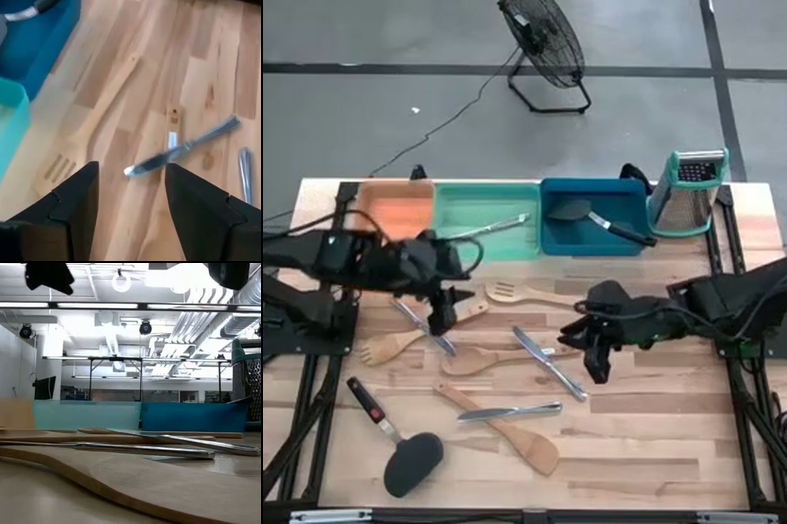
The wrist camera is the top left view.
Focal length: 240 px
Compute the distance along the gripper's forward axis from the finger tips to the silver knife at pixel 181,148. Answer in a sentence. The silver knife at pixel 181,148 lies ahead of the gripper tips, along the gripper axis, by 25.0 cm.
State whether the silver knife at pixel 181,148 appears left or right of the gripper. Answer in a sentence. To center on the silver knife at pixel 181,148, the arm must translate right.
